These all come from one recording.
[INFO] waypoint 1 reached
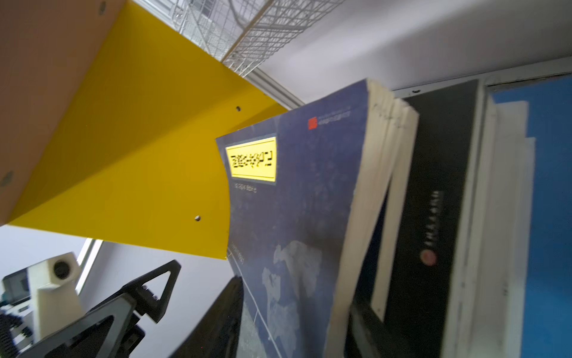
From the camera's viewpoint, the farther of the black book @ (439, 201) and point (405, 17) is point (405, 17).
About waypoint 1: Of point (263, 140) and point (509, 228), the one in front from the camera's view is point (509, 228).
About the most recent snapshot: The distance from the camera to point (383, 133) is 7.9 cm.
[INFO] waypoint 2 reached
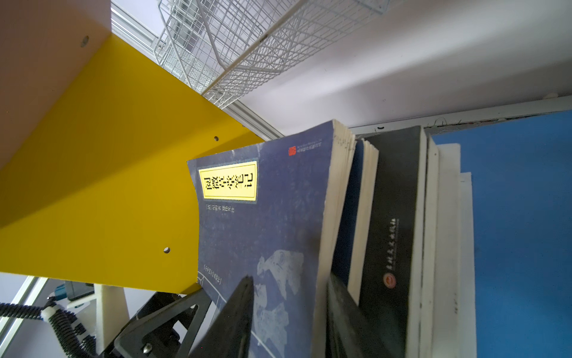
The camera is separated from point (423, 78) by 31.4 cm.
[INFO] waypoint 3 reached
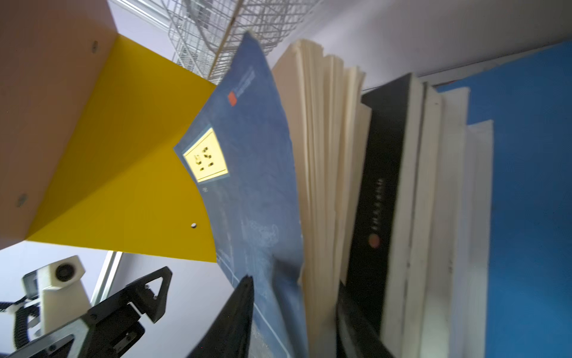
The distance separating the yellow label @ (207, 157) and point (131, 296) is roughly 28.2 cm.
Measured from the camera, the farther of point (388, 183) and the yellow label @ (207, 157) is the yellow label @ (207, 157).
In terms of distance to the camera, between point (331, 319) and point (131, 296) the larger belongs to point (131, 296).
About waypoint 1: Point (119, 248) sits 50.8 cm from the camera.
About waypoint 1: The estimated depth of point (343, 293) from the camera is 7.7 cm.
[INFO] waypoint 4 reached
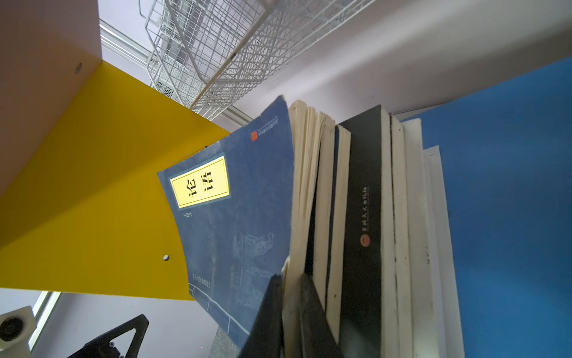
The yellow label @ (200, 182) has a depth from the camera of 16.9 cm.
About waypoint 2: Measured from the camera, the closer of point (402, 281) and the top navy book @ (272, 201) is point (402, 281).
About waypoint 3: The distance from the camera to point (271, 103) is 7.2 cm.
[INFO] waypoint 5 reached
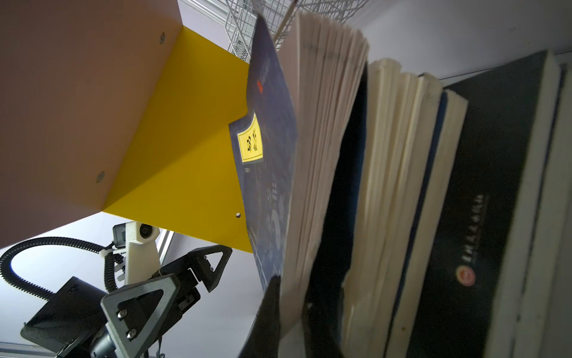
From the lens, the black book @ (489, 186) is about 7.6 cm away.
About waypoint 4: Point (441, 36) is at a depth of 25.4 cm.
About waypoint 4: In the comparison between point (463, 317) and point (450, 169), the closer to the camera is point (463, 317).
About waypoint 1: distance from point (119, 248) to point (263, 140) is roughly 58.6 cm
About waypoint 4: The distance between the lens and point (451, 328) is 12.3 cm.
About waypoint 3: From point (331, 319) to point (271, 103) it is 7.9 cm.
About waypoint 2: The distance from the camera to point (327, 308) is 8.8 cm.
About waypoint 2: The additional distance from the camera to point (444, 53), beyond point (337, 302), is 19.6 cm.
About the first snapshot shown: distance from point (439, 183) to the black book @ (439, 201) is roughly 0.8 cm
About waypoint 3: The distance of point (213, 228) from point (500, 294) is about 22.2 cm.
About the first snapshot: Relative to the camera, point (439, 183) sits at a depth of 9.5 cm.
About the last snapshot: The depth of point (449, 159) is 9.0 cm.
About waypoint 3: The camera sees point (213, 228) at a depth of 21.5 cm.
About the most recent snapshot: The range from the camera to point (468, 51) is 30.8 cm.
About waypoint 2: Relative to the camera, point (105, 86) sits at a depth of 18.4 cm.
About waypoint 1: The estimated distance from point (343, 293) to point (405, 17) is 35.9 cm.
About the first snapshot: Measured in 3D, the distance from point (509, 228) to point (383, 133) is 7.6 cm.
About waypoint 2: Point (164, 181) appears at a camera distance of 20.9 cm.
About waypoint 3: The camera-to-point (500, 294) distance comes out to 10.6 cm.
